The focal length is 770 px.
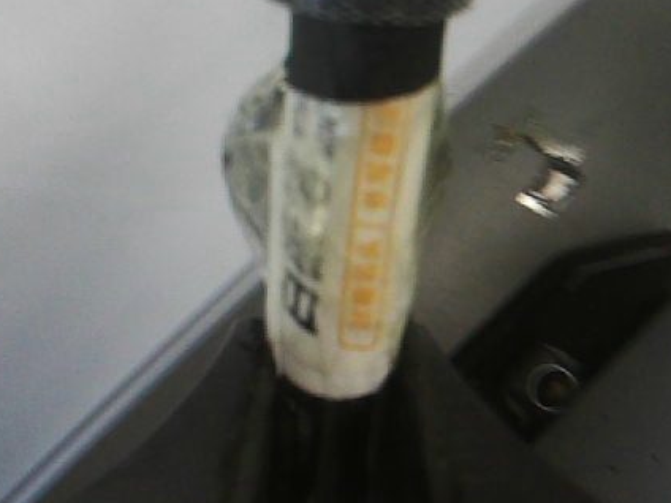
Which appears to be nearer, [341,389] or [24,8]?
[341,389]

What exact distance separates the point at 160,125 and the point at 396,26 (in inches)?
7.94

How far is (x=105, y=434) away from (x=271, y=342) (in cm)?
26.9

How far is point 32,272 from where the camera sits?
0.869ft

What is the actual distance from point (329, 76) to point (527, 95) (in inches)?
38.69

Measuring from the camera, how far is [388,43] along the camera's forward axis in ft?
0.23

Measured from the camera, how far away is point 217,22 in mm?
245

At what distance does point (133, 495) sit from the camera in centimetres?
7.1

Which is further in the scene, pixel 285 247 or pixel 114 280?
pixel 114 280

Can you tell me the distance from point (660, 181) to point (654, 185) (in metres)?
0.01

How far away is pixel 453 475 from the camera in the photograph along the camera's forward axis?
3.09 inches

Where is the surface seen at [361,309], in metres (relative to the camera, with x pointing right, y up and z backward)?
(0.003, -0.006, -0.088)

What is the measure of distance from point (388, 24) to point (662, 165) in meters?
1.03

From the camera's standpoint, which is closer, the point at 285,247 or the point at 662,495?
the point at 285,247

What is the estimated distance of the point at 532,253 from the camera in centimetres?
100.6

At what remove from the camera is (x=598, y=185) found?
1007 mm

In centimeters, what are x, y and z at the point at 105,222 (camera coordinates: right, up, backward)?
(-8.0, 1.0, -27.1)

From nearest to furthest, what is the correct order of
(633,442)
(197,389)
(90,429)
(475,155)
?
1. (197,389)
2. (90,429)
3. (633,442)
4. (475,155)

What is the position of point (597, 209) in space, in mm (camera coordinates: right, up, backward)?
(339, 55, -1007)

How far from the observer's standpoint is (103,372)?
326 millimetres

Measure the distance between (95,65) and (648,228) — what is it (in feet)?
3.01

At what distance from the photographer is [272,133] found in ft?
0.28

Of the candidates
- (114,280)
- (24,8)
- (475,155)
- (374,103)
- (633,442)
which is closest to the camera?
(374,103)
